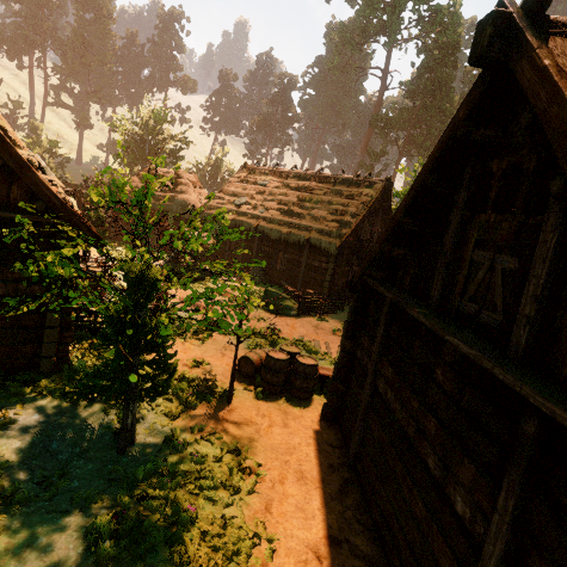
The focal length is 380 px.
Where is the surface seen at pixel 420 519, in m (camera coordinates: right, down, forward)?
(1.79, 3.12, 5.62)

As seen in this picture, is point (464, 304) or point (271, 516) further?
point (271, 516)

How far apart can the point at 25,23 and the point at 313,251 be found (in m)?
61.9

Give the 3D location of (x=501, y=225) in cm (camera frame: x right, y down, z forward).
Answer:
(290, -82, 537)

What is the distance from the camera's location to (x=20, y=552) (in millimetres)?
5003

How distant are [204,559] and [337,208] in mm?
20515

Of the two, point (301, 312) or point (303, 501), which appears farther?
point (301, 312)

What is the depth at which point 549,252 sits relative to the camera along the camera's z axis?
4.33 metres

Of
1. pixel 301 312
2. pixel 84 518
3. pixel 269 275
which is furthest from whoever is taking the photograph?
pixel 269 275

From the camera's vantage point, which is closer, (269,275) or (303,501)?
(303,501)

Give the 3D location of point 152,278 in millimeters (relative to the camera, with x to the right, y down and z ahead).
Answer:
(-2373, -102, 6682)

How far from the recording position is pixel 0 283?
792 centimetres

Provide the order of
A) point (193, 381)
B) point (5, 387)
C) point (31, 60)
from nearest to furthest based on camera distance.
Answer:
point (5, 387) < point (193, 381) < point (31, 60)

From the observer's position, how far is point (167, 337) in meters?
7.21

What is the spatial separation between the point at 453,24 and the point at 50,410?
60.6 metres

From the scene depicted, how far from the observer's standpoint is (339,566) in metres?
6.07

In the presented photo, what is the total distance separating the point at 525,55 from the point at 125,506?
26.7ft

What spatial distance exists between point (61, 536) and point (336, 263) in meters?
18.6

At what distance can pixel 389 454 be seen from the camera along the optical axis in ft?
22.4

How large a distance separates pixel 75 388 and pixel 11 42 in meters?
68.7

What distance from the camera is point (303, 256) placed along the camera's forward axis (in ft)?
77.0

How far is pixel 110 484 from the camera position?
663 cm

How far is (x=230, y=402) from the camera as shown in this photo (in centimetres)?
965
